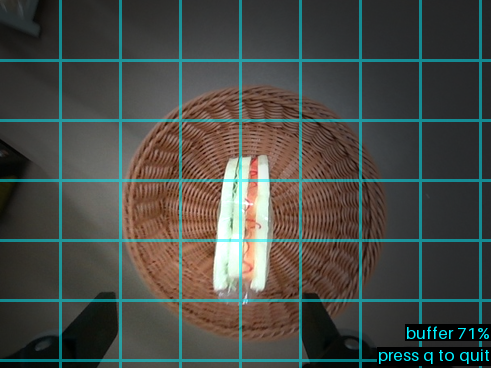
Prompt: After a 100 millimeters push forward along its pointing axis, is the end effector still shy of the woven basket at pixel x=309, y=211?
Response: yes

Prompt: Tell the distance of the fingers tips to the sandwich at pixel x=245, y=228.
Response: ~146 millimeters

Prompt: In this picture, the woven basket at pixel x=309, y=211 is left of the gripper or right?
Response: right

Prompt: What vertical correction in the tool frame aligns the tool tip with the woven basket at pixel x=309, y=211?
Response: up 1 millimeter

